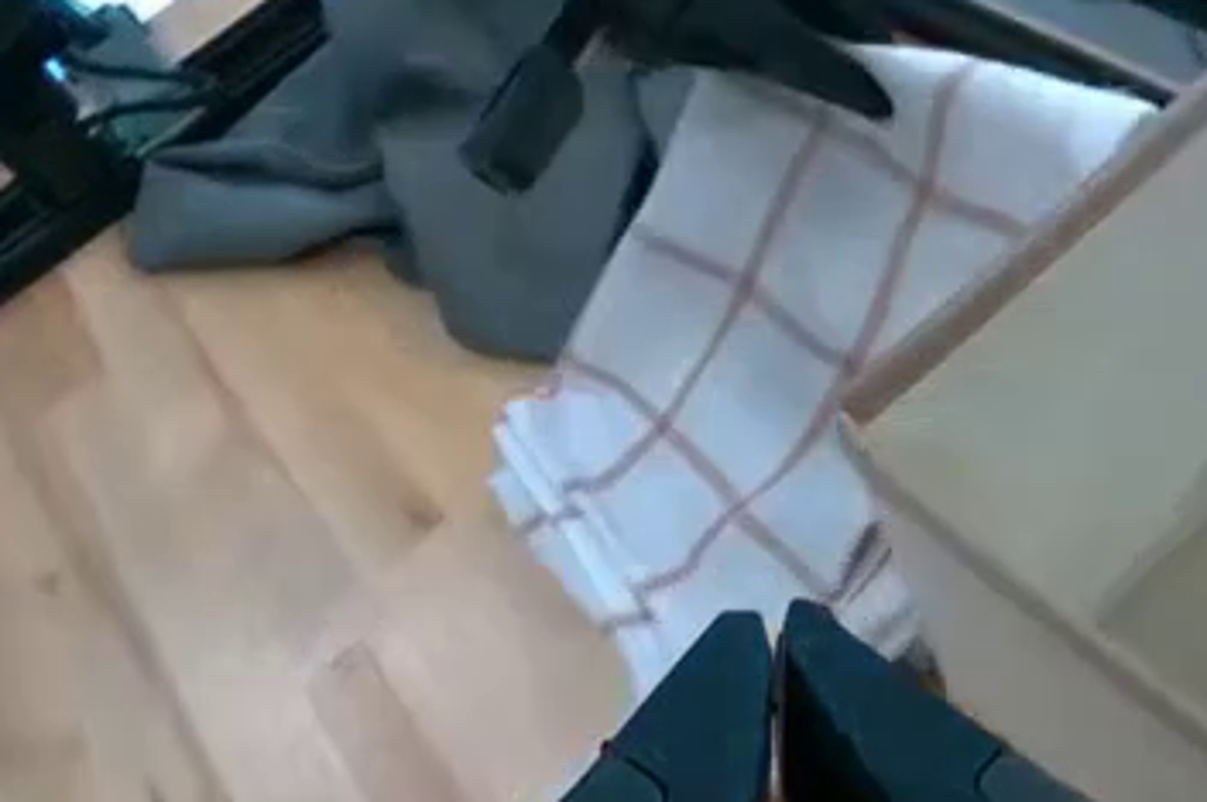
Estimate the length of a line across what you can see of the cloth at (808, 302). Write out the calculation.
Real size ≈ 23.6 cm
Edge pixels: (634, 691), (920, 53)
Size in pixels = √((920 - 634)² + (691 - 53)²) = 699 px
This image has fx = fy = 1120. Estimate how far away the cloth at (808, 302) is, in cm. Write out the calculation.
Depth = focal length · real size / size in pixels = 1120 · 23.6 / 699 = 37.8 cm
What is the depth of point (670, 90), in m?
0.53
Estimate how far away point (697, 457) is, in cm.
41.1
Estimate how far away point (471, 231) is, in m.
0.52
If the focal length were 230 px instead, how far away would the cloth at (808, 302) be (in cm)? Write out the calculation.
Depth = focal length · real size / size in pixels = 230 · 23.6 / 699 = 7.8 cm
